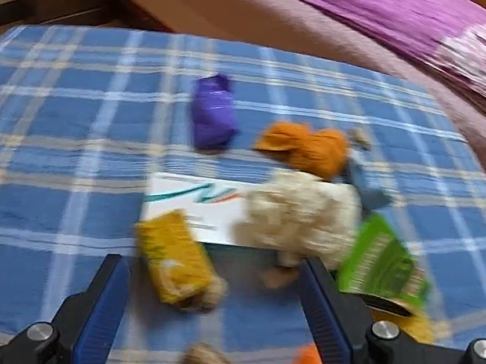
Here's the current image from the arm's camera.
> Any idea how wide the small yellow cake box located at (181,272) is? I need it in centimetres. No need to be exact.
3 centimetres
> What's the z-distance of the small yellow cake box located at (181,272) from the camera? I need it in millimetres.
165 millimetres
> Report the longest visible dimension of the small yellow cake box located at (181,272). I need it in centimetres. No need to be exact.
4 centimetres
